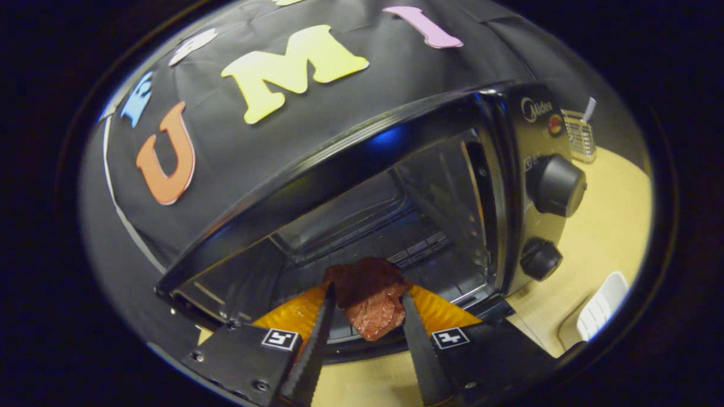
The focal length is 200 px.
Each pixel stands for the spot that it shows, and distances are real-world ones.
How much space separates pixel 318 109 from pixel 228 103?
0.825 feet

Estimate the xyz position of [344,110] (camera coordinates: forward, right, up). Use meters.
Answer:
(0.396, -0.041, 0.245)

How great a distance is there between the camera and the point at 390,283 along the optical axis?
0.419 feet

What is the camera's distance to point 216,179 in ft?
1.290

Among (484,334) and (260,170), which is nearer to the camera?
(484,334)

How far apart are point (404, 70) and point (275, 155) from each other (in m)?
0.404

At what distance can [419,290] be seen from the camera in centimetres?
12.3

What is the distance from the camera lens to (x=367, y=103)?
0.395 meters

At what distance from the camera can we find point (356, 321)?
0.367 feet

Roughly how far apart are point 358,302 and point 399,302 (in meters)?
0.029

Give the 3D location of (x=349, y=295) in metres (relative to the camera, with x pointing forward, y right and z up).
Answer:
(0.128, -0.009, -0.078)

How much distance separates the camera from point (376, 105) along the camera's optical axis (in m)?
0.398

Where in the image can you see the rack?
(416, 255)

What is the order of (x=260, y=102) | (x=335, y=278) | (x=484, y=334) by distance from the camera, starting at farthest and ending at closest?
(x=260, y=102), (x=335, y=278), (x=484, y=334)

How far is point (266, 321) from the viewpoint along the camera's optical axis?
0.080 metres

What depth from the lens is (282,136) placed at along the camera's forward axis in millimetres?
394

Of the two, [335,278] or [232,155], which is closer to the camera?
[335,278]

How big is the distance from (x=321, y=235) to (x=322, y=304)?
0.291 meters
